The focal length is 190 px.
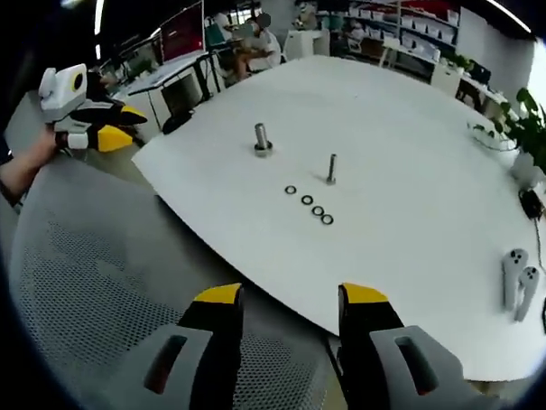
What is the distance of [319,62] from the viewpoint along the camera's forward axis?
2.578ft

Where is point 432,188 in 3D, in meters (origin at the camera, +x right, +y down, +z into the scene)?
(0.312, -0.032, 0.277)

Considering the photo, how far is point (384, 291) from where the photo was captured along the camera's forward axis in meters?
0.203

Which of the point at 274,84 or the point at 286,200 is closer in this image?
the point at 286,200

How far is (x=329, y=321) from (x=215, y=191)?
0.281 meters

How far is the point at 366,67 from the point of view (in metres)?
0.730

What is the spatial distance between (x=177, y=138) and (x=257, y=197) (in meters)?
0.353

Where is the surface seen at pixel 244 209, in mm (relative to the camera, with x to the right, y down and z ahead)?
(-47, 8, 307)

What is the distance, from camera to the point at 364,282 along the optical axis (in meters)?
0.216

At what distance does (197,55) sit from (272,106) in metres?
0.403

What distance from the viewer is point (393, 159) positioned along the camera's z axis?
33.0cm

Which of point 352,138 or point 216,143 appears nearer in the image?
point 352,138

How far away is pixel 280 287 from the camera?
0.231 meters

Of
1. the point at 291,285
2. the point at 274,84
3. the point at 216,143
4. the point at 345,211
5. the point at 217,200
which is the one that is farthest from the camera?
the point at 274,84

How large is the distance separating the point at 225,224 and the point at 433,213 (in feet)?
1.188

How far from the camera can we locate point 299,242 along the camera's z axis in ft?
0.862

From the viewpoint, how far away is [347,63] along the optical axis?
768mm

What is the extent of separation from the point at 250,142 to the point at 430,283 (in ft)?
1.436

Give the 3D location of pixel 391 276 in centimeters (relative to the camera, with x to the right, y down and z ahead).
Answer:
(16.0, 10.0, 21.1)

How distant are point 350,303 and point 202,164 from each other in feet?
1.283

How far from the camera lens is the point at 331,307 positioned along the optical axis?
0.675 feet

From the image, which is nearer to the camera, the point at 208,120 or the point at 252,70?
the point at 208,120

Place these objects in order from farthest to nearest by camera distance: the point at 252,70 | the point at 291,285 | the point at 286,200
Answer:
the point at 252,70 → the point at 286,200 → the point at 291,285
